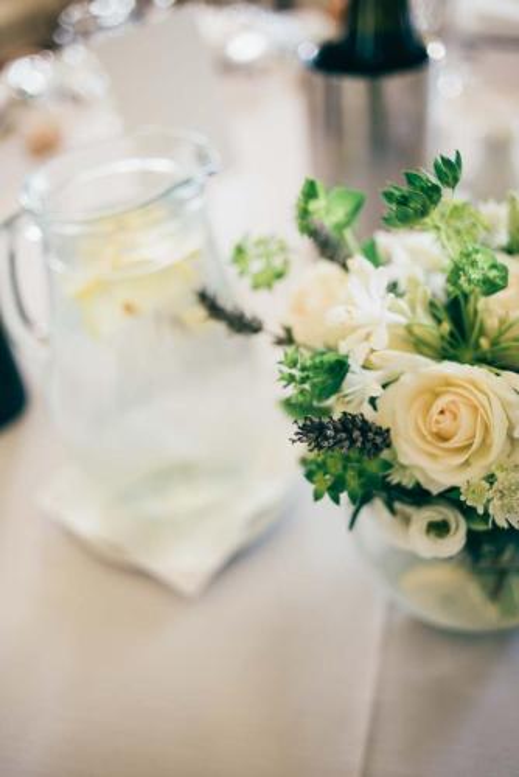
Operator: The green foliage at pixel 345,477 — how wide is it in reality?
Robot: 1.7 inches
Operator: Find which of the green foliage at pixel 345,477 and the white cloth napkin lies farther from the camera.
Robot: the white cloth napkin
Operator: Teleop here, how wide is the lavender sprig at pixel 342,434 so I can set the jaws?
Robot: 0.7 inches
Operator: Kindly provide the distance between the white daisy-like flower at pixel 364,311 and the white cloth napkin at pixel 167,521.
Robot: 12.4 inches
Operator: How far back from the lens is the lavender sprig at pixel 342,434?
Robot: 21.3 inches
